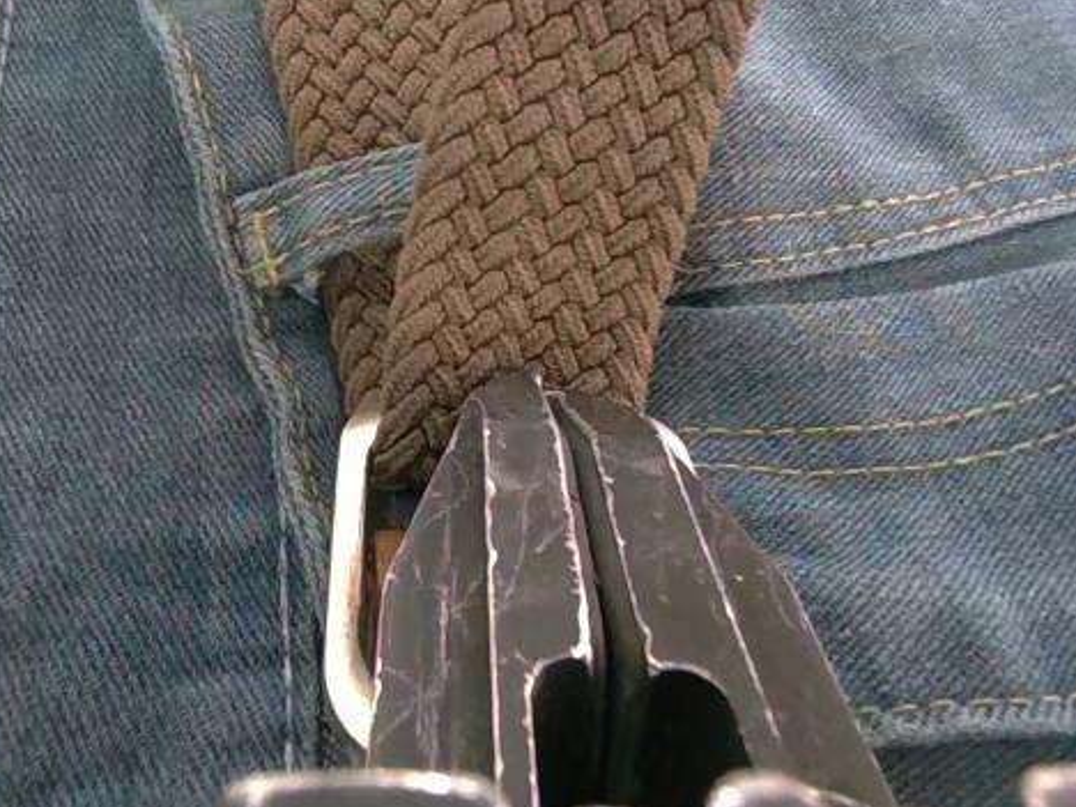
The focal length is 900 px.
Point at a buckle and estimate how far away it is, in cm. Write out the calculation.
Location: (350, 569)
Edges: (347, 734), (357, 407)
Apparent size = √((357 − 347)² + (734 − 407)²) = 327 px
Physical size ≈ 3.3 cm
Depth = focal length × physical size / apparent size = 900 × 3.3 / 327 = 9.1 cm
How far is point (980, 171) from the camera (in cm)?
13.4
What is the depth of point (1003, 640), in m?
0.097
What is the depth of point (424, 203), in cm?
9.6
